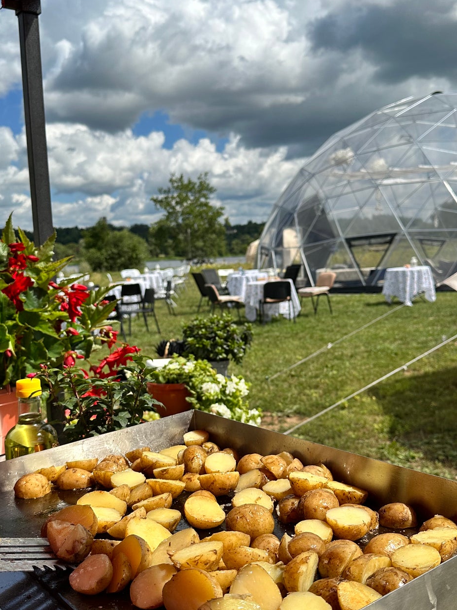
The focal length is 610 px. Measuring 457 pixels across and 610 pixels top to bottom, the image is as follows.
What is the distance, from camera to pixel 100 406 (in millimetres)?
1671

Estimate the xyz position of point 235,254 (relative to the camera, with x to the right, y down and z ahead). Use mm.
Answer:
(518, -3639, 44104)

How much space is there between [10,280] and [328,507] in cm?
137

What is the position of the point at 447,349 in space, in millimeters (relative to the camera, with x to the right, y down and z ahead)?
(3143, 639, 8739)

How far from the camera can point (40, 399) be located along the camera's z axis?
163cm

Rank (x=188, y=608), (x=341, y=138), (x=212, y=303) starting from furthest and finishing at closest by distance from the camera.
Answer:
(x=341, y=138), (x=212, y=303), (x=188, y=608)

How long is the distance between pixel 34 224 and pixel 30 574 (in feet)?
8.39

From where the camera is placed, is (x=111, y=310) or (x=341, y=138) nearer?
(x=111, y=310)

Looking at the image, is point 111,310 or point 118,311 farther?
point 118,311

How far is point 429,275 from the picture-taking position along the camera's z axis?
1365 centimetres

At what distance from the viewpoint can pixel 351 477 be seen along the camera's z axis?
1132mm

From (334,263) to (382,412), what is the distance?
36.4 feet

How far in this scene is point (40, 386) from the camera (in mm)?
1795

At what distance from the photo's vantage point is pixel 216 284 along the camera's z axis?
15.7 m

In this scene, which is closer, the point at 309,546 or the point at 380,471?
the point at 309,546

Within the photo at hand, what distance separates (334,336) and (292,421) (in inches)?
184

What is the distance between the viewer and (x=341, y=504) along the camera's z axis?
3.45ft

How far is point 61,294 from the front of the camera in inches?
81.0

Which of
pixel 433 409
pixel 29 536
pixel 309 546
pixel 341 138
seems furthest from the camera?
pixel 341 138

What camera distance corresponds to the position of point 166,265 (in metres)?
29.0

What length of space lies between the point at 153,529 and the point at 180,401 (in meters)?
1.28

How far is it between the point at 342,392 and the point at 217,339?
153 inches

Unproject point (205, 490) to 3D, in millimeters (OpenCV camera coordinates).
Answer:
(-44, 362, 1165)
